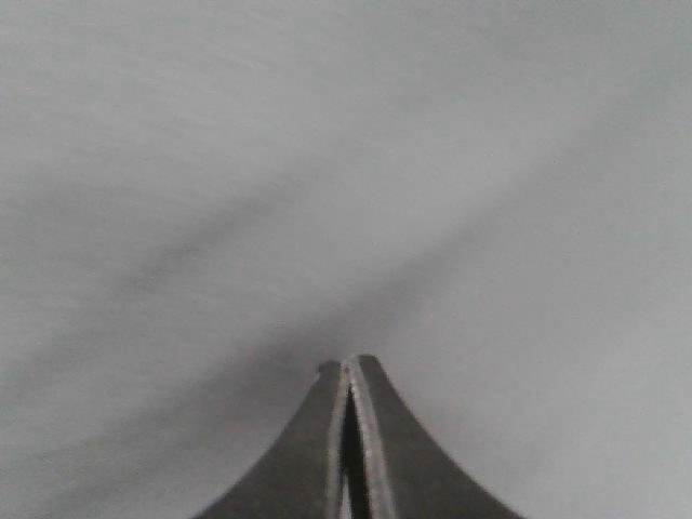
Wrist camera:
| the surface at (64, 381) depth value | 16 centimetres |
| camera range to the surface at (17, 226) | 16 centimetres |
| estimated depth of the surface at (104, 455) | 17 centimetres |
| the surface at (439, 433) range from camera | 20 centimetres |
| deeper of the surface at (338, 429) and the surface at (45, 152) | The surface at (45, 152) |
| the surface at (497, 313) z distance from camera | 20 centimetres |
